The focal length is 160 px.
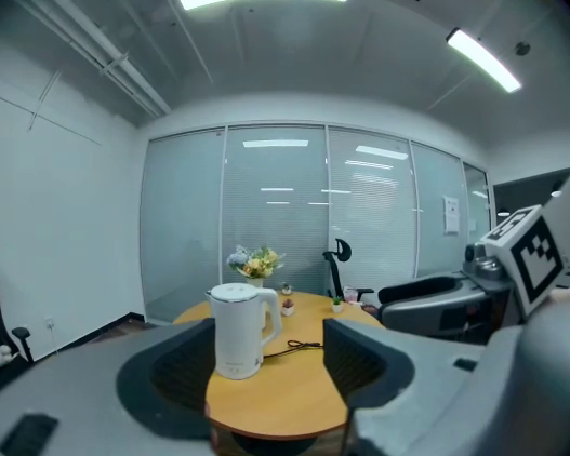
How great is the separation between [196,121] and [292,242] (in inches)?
71.65

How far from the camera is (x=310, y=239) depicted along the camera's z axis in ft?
5.18

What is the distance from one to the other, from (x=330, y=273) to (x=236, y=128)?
186.7cm

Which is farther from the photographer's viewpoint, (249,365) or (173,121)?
(173,121)

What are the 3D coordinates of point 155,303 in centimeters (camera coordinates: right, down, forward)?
(-156.1, 89.2, 151.1)

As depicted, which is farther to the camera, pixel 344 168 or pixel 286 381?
pixel 344 168

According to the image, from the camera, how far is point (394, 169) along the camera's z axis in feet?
5.37

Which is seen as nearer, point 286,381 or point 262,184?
point 286,381

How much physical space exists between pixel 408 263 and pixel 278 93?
8.127 feet

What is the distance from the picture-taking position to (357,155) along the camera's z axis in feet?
5.36

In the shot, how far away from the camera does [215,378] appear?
32.9cm

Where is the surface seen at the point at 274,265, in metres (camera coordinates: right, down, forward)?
(-0.049, 0.171, 0.729)

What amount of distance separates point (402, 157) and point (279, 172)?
1.48 m

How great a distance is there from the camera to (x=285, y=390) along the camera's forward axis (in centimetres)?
31.8

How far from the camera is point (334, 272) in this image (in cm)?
111.1

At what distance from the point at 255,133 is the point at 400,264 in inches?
84.13

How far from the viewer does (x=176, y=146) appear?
1600 mm

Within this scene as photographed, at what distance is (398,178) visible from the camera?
1.63 m

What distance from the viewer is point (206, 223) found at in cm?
156.2

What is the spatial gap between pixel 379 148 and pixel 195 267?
2.42 meters

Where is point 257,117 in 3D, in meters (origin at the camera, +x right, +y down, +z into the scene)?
(-0.291, -1.259, 1.647)
